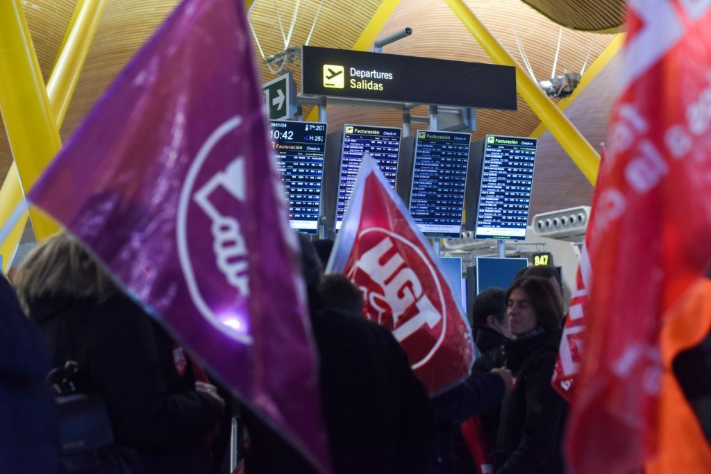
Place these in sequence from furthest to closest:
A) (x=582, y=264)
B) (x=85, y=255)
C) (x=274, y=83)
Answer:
1. (x=274, y=83)
2. (x=582, y=264)
3. (x=85, y=255)

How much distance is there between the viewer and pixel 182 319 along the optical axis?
5.91 feet

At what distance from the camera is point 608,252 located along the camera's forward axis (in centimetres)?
153

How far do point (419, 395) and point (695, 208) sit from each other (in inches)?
62.4

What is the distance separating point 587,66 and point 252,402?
79.1 feet

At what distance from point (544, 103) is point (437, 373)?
37.2 ft

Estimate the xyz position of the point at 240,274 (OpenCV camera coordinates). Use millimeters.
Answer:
(-217, 71, 1799)

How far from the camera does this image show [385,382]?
2.85 m

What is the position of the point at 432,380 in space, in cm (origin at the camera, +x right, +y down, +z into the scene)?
(28, 52, 346)

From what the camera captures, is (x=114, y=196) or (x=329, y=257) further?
(x=329, y=257)

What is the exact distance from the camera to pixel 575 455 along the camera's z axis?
1460 mm

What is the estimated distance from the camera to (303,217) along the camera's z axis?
870 centimetres

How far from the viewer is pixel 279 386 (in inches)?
66.3

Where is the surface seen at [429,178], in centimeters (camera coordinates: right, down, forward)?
(73, -58, 942)

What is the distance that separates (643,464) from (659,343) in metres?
0.21

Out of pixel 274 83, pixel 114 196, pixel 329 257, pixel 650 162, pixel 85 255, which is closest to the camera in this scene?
pixel 650 162

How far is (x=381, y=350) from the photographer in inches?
112

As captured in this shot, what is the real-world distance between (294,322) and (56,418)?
820 millimetres

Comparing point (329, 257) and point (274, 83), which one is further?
point (274, 83)

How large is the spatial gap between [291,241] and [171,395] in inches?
42.1

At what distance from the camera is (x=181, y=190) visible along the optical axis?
6.08 feet

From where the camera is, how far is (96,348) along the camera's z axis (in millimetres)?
2568

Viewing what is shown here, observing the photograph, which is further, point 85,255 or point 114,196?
point 85,255
